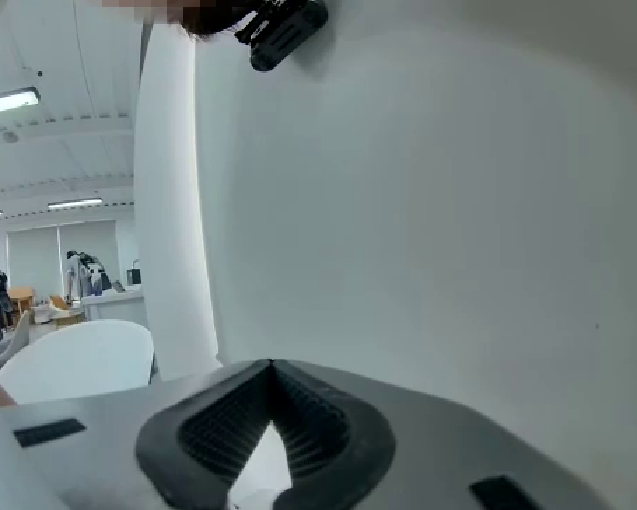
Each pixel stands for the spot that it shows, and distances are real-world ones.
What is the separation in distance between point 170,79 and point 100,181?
11.869 feet

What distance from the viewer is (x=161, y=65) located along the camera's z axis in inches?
17.05

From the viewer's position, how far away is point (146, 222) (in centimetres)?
45.3

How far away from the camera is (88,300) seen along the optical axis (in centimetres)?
87.5

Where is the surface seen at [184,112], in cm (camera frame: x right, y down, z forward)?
(-39.8, -44.7, 49.3)

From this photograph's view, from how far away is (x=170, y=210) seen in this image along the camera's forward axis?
491mm

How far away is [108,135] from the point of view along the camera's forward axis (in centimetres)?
144.6

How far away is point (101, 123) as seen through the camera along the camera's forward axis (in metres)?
1.32

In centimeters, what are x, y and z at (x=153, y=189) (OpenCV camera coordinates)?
(-45.0, -18.3, 45.9)

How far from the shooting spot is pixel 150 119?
0.44 m

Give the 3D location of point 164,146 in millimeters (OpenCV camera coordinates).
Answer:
(-434, -320, 469)

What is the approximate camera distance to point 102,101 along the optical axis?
113.4 cm

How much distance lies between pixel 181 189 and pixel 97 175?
3.67 m

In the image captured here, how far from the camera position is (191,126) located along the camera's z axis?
507 millimetres
